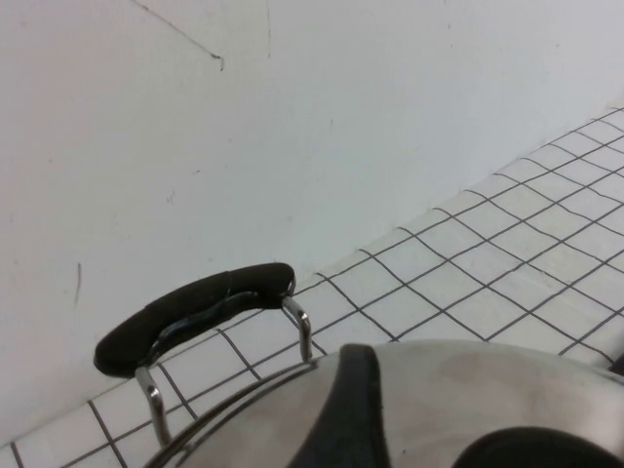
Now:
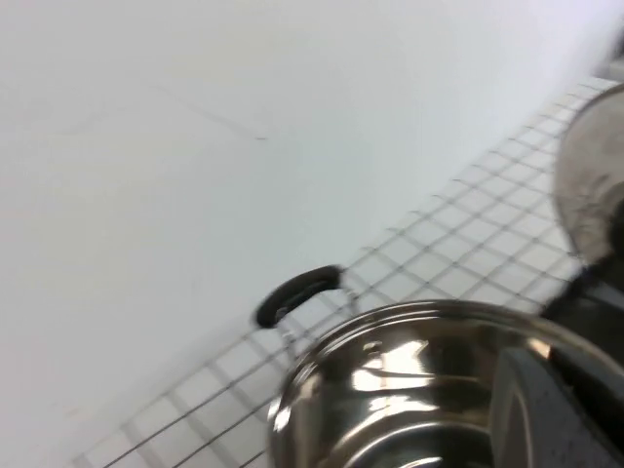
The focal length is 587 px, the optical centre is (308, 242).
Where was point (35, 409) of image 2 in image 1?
out of view
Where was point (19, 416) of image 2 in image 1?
out of view
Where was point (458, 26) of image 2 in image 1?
out of view
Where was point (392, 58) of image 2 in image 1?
out of view
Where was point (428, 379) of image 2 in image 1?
out of view
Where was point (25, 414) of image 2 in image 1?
out of view
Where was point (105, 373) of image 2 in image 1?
out of view
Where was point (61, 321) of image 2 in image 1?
out of view
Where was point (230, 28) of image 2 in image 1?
out of view
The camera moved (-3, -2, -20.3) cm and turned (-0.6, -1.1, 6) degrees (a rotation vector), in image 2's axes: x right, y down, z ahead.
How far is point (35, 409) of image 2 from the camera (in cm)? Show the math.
Same point in image 1: out of view, so can't triangulate
Estimated depth ≈ 48.8 cm
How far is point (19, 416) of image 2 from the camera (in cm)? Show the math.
Same point in image 1: out of view, so can't triangulate
Estimated depth ≈ 47.9 cm
